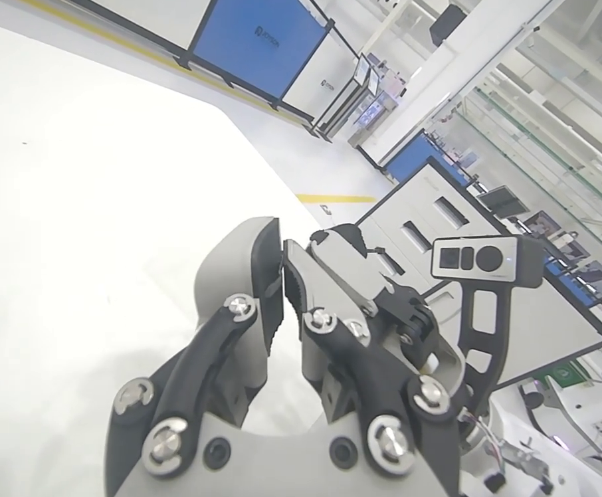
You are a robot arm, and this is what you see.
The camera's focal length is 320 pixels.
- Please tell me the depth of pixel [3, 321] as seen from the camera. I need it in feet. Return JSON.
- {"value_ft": 0.6}
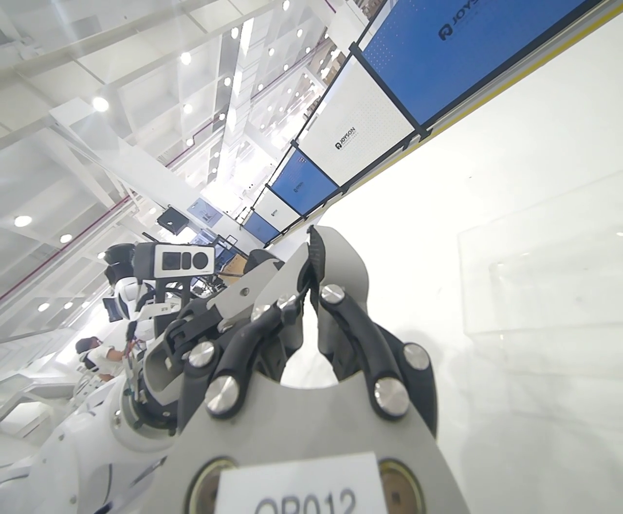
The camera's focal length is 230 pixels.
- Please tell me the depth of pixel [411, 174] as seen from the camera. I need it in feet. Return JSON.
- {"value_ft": 1.4}
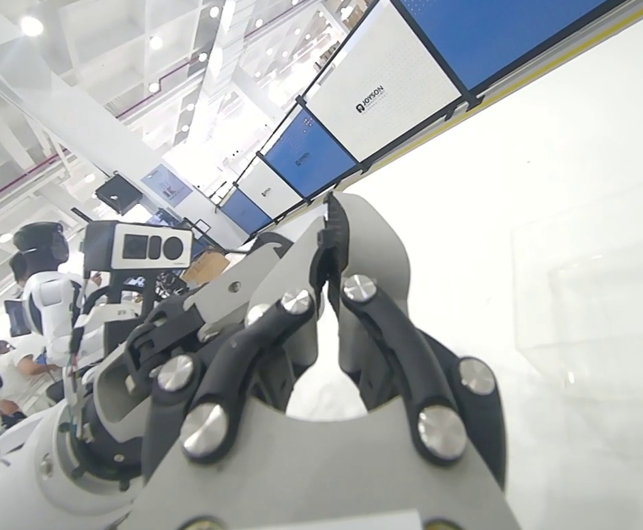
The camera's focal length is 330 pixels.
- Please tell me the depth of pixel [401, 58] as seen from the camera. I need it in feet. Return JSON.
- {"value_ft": 6.9}
